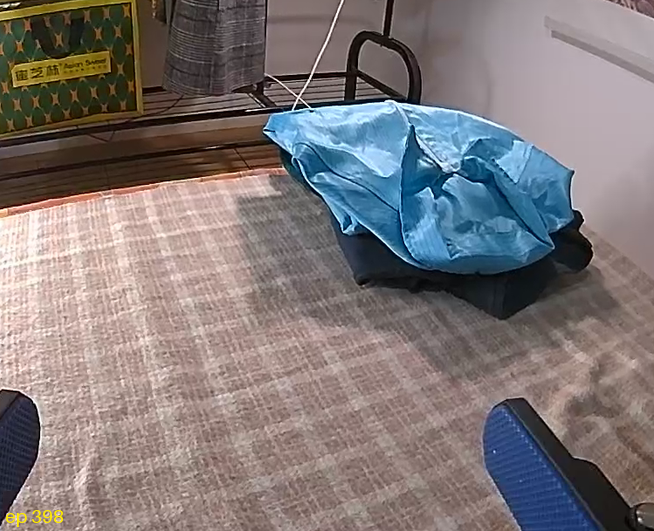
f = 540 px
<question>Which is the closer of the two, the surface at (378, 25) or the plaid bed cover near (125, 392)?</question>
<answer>The nearer one is the plaid bed cover near (125, 392).</answer>
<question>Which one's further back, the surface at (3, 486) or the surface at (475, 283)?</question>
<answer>Looks like the surface at (475, 283).</answer>
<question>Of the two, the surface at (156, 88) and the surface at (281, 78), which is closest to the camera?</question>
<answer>The surface at (156, 88), it seems.</answer>
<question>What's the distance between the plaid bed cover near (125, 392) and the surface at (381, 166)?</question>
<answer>About 34.3 centimetres.</answer>
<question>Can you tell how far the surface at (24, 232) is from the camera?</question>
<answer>53.8 centimetres or so.</answer>
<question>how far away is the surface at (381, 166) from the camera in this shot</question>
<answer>About 56.3 centimetres from the camera.</answer>
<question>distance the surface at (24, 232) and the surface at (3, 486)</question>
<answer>It's about 53.4 centimetres.</answer>
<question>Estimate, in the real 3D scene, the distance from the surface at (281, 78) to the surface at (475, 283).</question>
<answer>Roughly 103.2 centimetres in a straight line.</answer>
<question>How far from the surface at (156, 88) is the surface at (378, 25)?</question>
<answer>Estimated: 88.3 centimetres.</answer>
